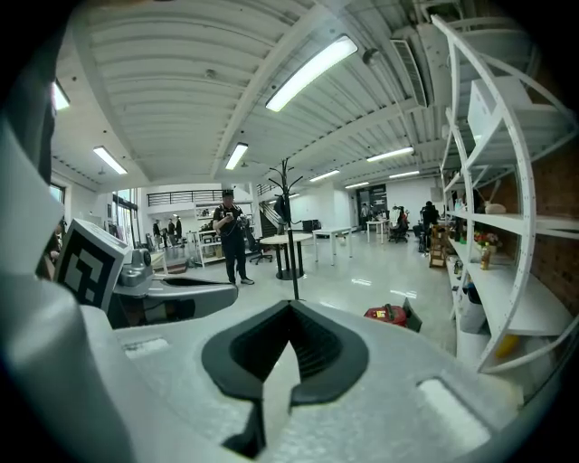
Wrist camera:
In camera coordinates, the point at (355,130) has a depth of 7 ft.
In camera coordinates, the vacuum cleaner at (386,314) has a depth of 2 ft.
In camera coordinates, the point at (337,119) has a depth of 7 ft.
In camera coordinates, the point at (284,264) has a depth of 11 ft.
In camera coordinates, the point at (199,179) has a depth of 12 ft.
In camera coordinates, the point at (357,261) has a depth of 9 ft.
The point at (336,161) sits 13 ft from the camera.
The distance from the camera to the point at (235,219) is 7 ft.
